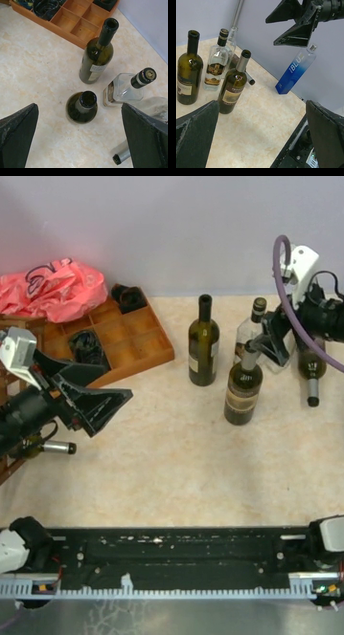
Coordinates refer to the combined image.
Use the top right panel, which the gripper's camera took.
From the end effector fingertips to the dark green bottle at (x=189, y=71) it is 0.384 meters.
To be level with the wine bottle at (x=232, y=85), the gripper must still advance 0.234 meters.
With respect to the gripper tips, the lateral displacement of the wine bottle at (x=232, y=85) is 0.095 meters to the left.
